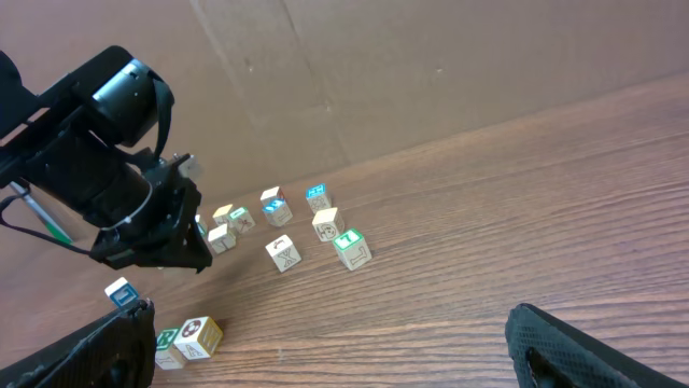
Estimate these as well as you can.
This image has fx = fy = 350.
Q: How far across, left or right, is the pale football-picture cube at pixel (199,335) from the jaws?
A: 144 mm to the left
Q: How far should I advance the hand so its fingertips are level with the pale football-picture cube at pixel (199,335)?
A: 186 mm
